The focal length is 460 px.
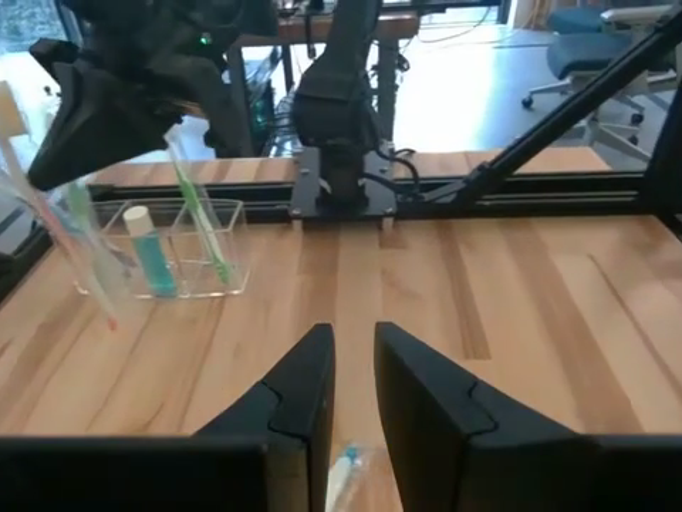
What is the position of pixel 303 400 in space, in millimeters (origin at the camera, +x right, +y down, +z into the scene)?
(-6, 21, 67)

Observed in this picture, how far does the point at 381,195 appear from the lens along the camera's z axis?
0.555m

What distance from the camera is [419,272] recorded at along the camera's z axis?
480mm

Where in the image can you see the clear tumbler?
(168, 249)

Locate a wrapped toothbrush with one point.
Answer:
(50, 199)

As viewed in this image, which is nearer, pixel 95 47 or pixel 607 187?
pixel 95 47

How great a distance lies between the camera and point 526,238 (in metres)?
0.520

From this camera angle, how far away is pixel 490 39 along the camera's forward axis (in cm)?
401.8

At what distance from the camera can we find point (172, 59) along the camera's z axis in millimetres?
238

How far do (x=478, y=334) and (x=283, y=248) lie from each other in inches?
9.17

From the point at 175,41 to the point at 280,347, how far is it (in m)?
0.252

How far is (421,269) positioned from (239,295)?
18.9cm

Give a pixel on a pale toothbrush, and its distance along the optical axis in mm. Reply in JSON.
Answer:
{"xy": [347, 474], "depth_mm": 309}

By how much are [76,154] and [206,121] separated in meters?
0.090

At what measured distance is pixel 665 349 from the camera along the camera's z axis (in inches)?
15.23

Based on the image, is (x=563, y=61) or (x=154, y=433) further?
(x=563, y=61)

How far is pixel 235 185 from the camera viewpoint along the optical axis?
24.59 inches

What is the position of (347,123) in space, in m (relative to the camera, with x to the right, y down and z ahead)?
(0.006, -0.138, 0.479)

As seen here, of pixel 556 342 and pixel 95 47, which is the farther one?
pixel 556 342

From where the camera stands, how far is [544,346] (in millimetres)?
394
